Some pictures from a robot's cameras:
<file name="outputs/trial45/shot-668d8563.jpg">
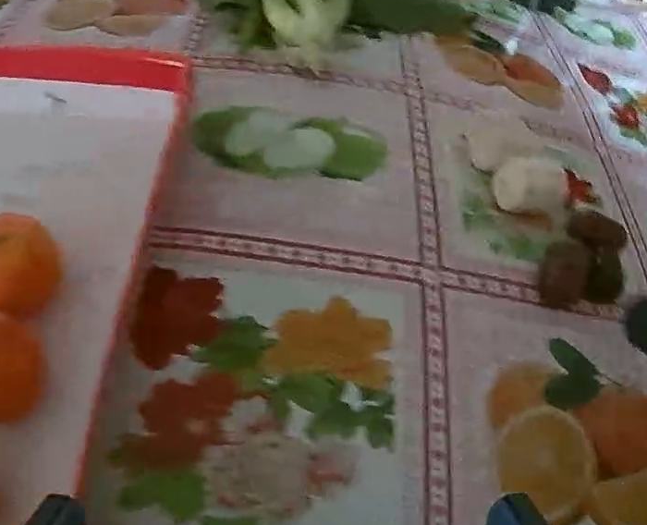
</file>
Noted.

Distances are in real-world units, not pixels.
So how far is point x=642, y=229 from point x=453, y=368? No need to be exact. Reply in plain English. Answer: Measured in 3D, the distance from point x=642, y=229 to point x=453, y=368 is 16 cm.
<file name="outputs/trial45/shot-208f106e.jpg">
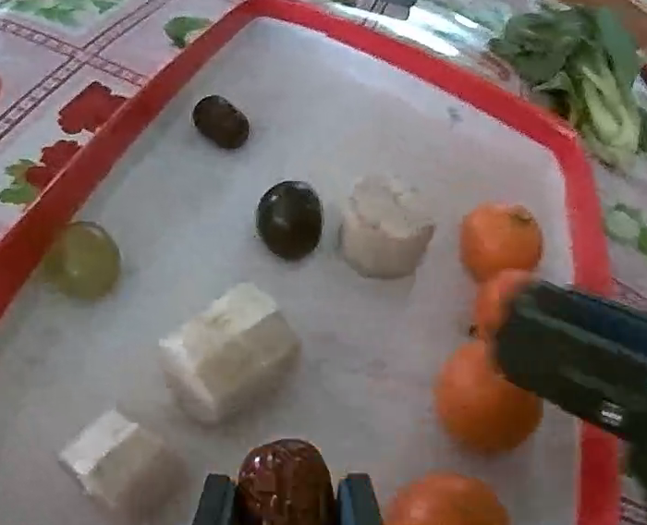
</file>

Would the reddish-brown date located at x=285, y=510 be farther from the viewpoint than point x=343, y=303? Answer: No
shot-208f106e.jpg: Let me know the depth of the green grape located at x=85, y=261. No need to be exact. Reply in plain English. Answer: From the lens, the green grape located at x=85, y=261 is about 16 cm away.
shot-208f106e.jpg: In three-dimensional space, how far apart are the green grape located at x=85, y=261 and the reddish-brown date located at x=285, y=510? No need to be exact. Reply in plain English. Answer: The distance from the green grape located at x=85, y=261 to the reddish-brown date located at x=285, y=510 is 10 cm.
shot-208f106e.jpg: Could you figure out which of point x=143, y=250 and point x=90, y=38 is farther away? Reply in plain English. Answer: Ranking point x=143, y=250 and point x=90, y=38 by depth, the farther comes out as point x=90, y=38.
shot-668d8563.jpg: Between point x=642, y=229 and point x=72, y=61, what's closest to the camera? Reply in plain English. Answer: In the depth comparison of point x=642, y=229 and point x=72, y=61, the closer one is point x=72, y=61.
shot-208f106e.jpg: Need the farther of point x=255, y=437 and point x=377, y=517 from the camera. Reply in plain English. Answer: From the camera's viewpoint, the farther of point x=255, y=437 and point x=377, y=517 is point x=255, y=437.
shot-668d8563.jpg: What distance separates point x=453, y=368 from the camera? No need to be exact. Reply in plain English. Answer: Point x=453, y=368 is at a depth of 20 cm.
